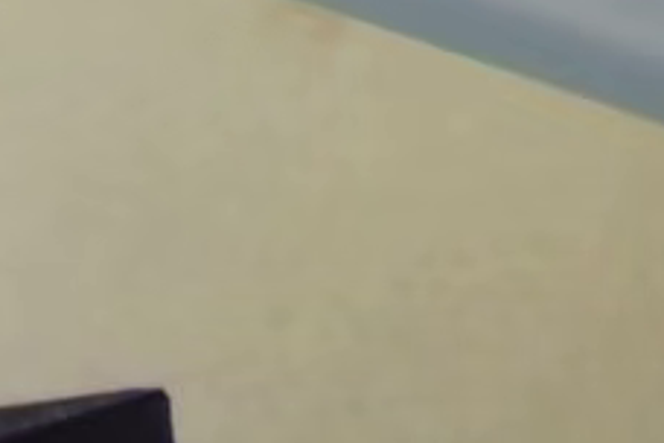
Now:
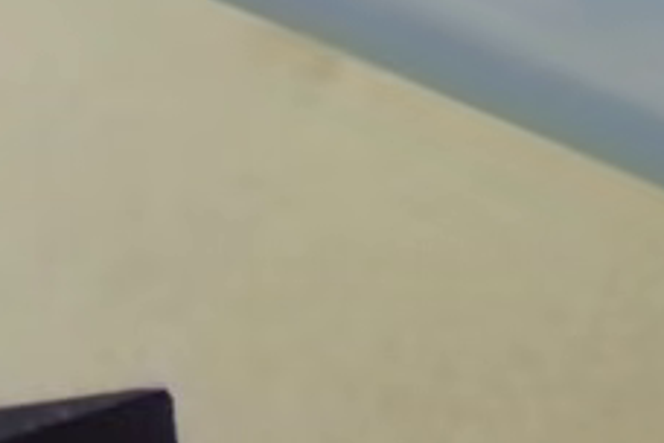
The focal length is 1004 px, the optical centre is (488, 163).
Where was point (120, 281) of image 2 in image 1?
[141, 251]
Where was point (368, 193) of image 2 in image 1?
[374, 155]
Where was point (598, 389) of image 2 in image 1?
[602, 328]
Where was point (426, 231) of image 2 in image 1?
[431, 187]
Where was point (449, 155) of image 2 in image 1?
[451, 115]
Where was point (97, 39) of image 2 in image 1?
[112, 29]
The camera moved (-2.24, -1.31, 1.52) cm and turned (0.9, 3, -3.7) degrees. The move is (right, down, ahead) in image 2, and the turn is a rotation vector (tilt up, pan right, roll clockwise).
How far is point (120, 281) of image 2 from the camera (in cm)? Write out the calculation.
Match in image 1: (141, 251)
Lens distortion: too large to triangulate
Estimated depth ≈ 36.9 cm
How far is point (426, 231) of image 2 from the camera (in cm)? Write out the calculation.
Match in image 1: (431, 187)
Lens distortion: small
With the camera's turn undone = (431, 187) rotated by (-0.9, -3, 3.7) degrees = (376, 197)
Parallax in x = 376 − 426 = -50 px
Pixels from centre = 376 − 488 = -112 px
Depth = (focal length × move right − pixels from centre × move ahead) / parallax = (1004 × (-2.24) − (-112) × 1.52) / (-50) = (-2248.96 − (-170.24)) / (-50) = -2078.72 / (-50) = 41.6 cm
